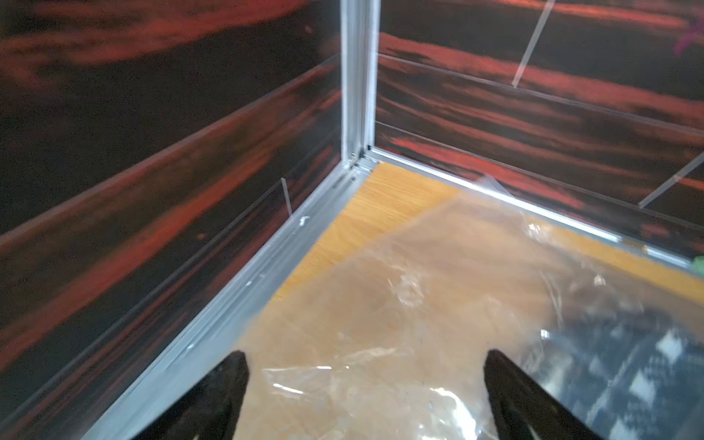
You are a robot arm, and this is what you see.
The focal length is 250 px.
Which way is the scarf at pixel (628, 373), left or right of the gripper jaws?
Should be right.

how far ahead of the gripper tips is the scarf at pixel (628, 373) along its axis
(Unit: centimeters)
About 9.7 cm, forward only.

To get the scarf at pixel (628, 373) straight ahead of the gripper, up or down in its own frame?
Move down.

